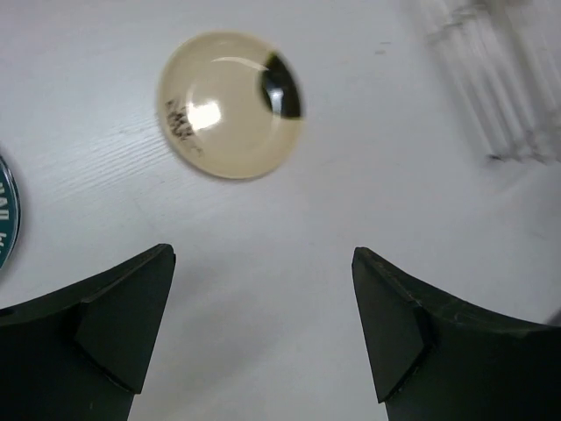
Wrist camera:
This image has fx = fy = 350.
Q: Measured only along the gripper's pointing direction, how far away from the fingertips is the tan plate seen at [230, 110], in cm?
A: 23.6
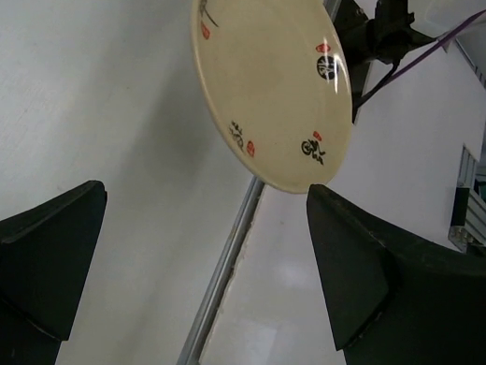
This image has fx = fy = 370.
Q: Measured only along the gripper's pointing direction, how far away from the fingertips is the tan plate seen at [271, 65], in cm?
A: 11.1
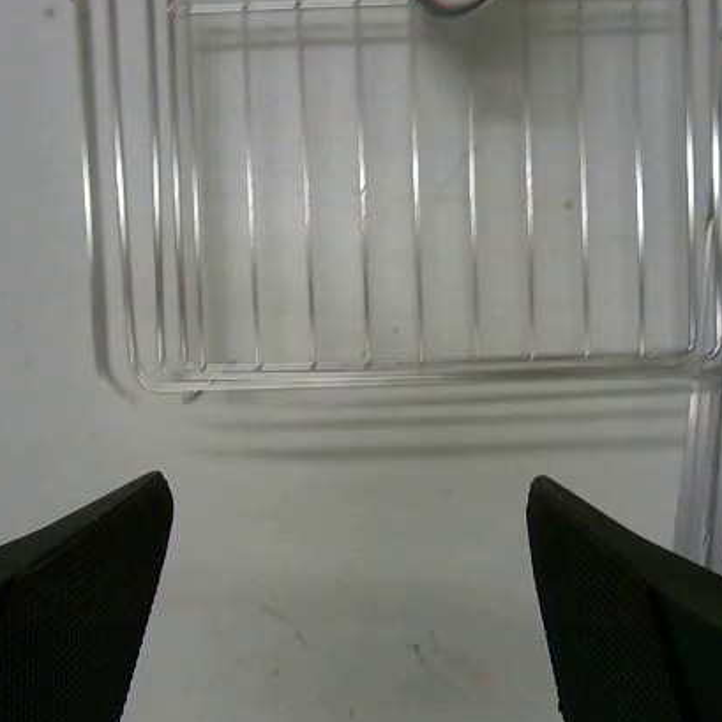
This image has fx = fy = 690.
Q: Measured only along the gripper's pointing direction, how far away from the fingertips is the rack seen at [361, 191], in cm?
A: 26.8
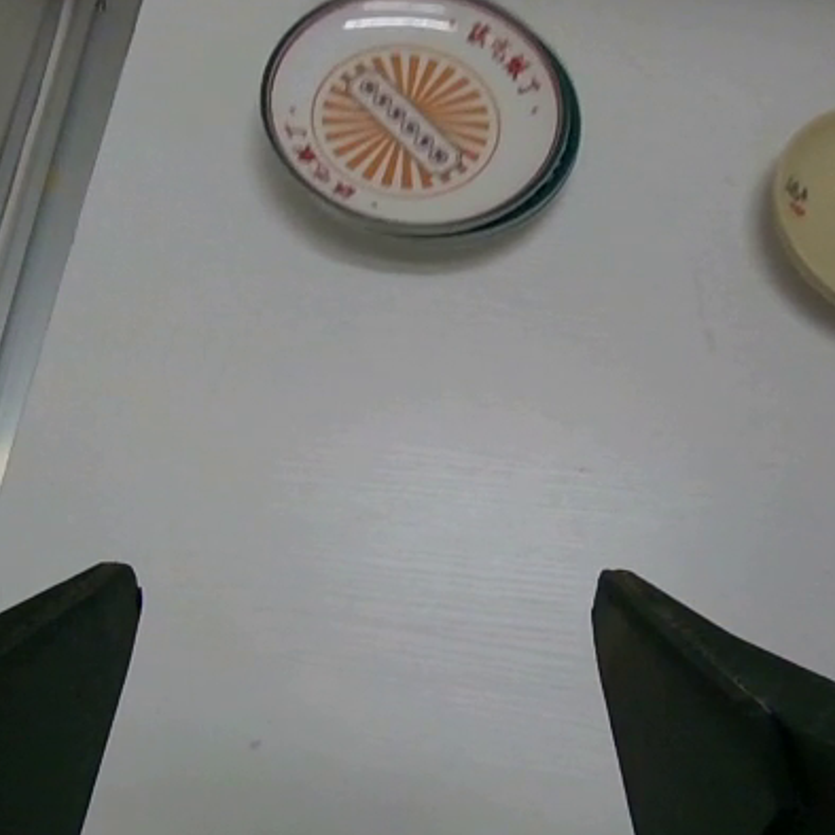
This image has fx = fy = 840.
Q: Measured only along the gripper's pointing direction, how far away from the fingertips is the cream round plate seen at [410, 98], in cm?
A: 42.4
